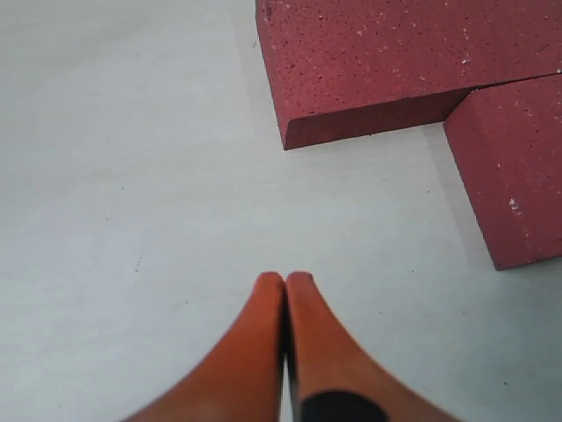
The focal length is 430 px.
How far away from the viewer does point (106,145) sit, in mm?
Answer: It's 329 mm away.
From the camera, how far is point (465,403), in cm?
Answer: Looks like 28.3 cm.
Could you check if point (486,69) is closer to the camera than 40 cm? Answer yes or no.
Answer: Yes.
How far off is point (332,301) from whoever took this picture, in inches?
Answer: Point (332,301) sits about 11.8 in away.
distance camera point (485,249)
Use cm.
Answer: I'd estimate 31.7 cm.
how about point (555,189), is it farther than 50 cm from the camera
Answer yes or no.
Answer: No.
